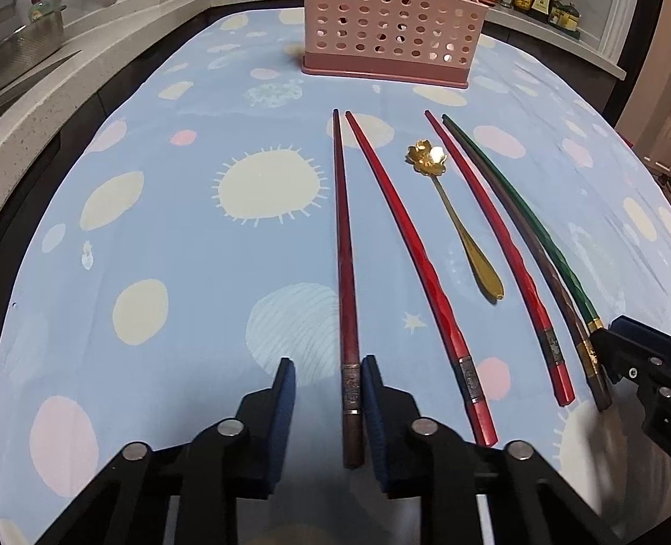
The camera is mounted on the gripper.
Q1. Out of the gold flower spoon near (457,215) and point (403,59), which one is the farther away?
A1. point (403,59)

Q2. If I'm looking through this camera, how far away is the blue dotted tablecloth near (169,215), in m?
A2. roughly 0.166 m

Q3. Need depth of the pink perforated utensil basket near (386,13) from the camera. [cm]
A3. roughly 22.9 cm

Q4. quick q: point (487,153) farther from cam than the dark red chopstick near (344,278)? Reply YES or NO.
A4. YES

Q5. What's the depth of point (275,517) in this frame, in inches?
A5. roughly 3.6 in

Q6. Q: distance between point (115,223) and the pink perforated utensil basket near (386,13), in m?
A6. roughly 0.289 m

